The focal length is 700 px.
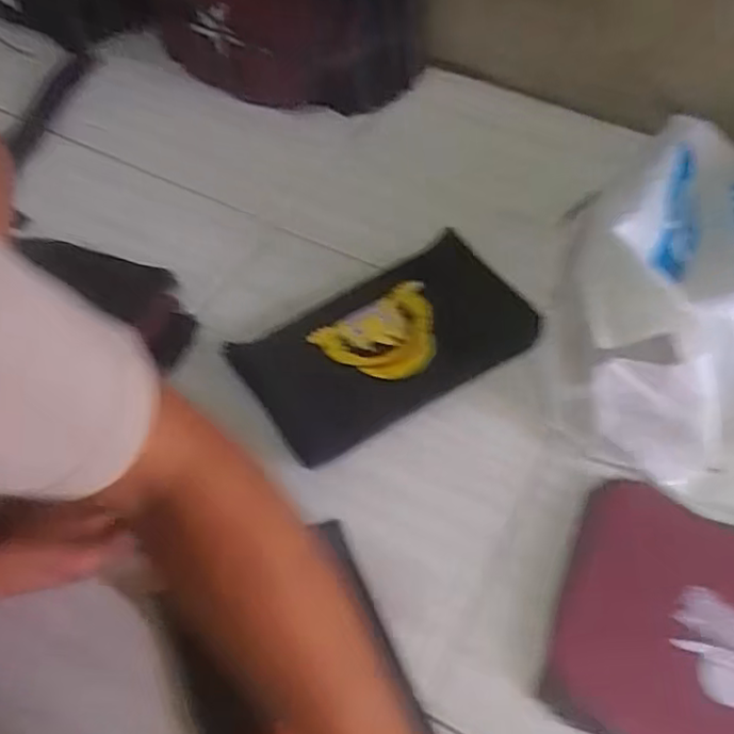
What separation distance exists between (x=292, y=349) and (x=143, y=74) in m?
0.621

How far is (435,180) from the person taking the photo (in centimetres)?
95.6

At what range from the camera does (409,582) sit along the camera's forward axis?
23.73 inches

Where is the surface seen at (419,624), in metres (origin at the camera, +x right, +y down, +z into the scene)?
(0.045, 0.220, 0.579)

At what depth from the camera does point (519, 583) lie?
23.66 inches

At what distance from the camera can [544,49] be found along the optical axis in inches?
41.03

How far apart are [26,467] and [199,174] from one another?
754mm

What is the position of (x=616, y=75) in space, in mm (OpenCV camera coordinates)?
(370, -429, 1040)

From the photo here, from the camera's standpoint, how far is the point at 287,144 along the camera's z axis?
1004mm

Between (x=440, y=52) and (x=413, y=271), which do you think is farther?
(x=440, y=52)

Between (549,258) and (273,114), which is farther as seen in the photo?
(273,114)

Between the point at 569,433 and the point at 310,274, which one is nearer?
the point at 569,433

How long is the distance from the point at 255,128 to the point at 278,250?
258 mm

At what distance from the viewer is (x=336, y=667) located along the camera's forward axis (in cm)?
31.7

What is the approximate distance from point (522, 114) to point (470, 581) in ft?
2.290

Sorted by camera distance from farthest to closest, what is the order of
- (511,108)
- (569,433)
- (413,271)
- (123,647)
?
(511,108), (413,271), (569,433), (123,647)

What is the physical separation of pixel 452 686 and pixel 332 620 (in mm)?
289

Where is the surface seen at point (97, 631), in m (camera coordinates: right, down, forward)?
(-0.226, 0.224, 0.586)

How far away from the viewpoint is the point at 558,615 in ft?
1.909

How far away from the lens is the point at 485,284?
2.559ft

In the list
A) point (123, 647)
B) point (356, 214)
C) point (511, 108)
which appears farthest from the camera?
point (511, 108)

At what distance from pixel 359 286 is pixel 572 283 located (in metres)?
0.241

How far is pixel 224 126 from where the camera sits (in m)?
1.026
